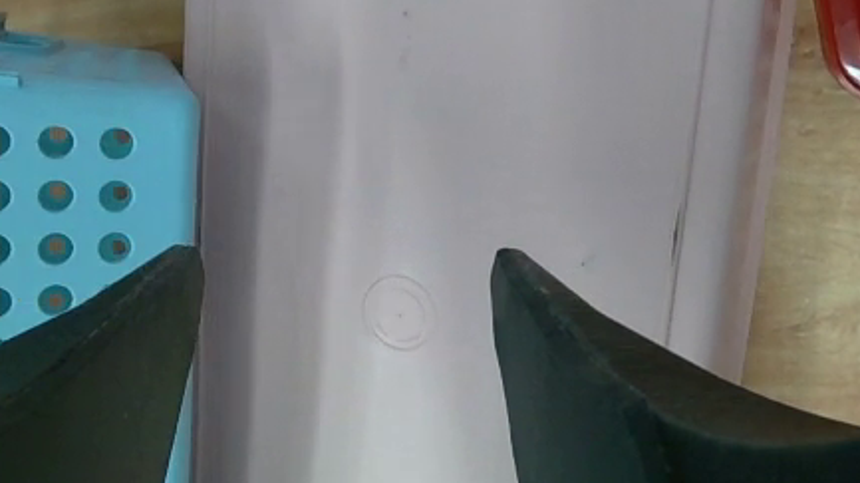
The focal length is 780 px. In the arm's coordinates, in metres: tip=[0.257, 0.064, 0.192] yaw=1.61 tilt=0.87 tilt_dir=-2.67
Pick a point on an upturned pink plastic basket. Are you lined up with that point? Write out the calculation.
Upturned pink plastic basket: at (443, 191)
Where the gripper would land if it went straight down: (498, 203)
Offset right in the image ≈ -0.018 m
Offset up in the image ≈ 0.003 m
Image right, in the arm's axes = (cos(yaw), sin(yaw)) = (cos(1.61), sin(1.61)) = (-0.039, 0.999)
Image up, in the arm's axes = (-sin(yaw), cos(yaw)) = (-0.999, -0.039)
Move = offset right · image right + offset up · image up = -0.018 · (-0.039, 0.999) + 0.003 · (-0.999, -0.039) = (-0.002, -0.018) m
Goal = tip + move = (0.257, 0.064) + (-0.002, -0.018) = (0.255, 0.046) m
Distance to move = √((-0.002)² + (-0.018)²) = 0.018 m
Lined up (within 0.02 m)? 0.018 < 0.02, so yes
